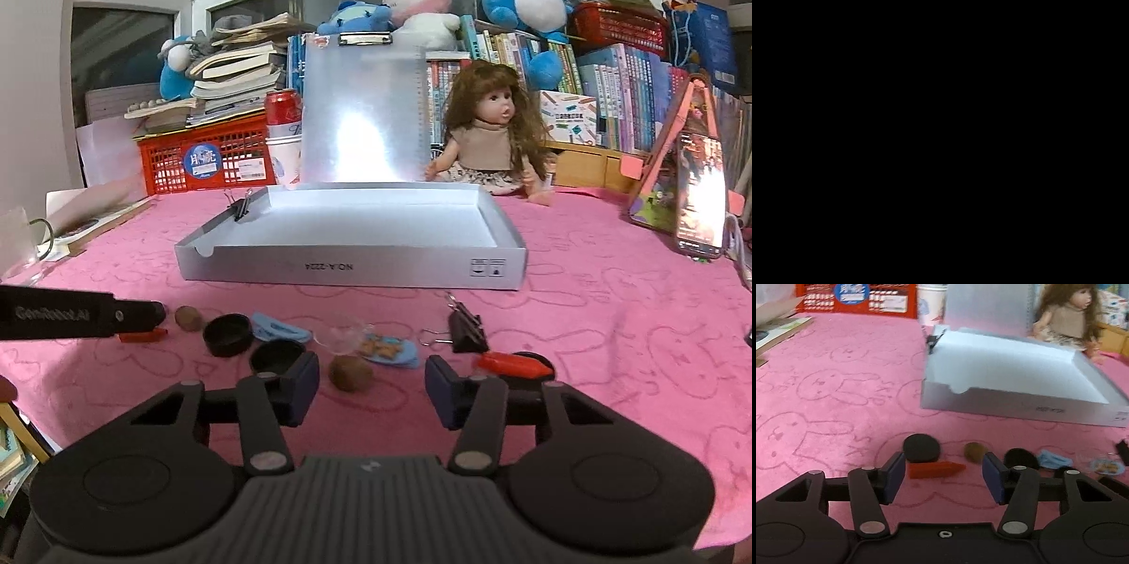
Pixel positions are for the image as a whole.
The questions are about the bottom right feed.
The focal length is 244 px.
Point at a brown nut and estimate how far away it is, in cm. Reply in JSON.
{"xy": [975, 452], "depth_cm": 20.4}
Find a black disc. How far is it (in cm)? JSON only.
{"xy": [921, 448], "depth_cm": 20.5}
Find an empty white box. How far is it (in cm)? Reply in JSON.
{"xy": [1012, 365], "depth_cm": 39.4}
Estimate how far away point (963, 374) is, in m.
0.347
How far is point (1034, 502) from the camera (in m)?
0.071
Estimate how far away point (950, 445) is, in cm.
22.4
